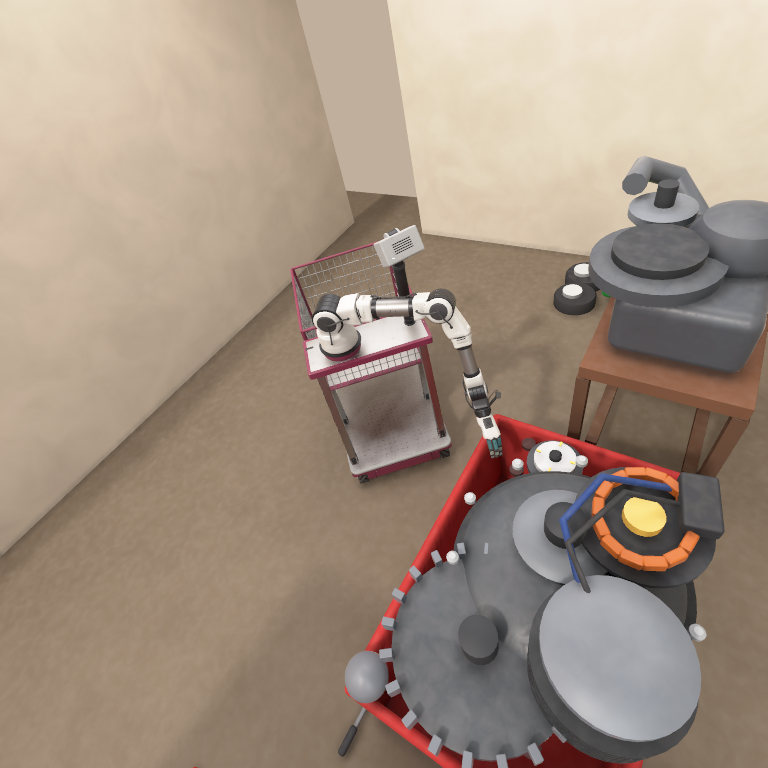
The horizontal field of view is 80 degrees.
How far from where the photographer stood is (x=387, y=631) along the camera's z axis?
4.951ft

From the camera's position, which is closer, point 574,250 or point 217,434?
point 217,434

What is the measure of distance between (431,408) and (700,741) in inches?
64.55

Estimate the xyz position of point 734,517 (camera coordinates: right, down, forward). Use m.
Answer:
(1.500, 0.571, 1.969)

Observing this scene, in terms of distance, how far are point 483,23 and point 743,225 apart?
204.4 centimetres

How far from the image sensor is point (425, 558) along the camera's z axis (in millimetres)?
1639

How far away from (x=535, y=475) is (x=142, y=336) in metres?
2.555

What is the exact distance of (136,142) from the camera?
258.7 centimetres

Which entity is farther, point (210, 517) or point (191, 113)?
point (191, 113)

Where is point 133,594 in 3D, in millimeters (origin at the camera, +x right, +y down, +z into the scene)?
(-1242, 1044, 2282)

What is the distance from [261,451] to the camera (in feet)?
8.966

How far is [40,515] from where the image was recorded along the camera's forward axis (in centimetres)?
271.4

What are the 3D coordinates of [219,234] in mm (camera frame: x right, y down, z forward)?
(-1144, -1039, 3200)

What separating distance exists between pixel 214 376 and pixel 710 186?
3337mm

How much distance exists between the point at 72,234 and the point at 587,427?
290.7 centimetres

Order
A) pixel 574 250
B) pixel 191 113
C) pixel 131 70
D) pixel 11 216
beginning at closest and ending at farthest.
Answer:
pixel 11 216
pixel 131 70
pixel 191 113
pixel 574 250

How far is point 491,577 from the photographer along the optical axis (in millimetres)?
1305

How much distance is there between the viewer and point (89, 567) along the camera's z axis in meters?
2.435

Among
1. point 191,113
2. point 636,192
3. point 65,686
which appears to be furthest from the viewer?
point 191,113

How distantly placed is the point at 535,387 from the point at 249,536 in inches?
69.42

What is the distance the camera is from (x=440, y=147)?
11.037ft

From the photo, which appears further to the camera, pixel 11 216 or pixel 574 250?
pixel 574 250

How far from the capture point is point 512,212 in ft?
11.246
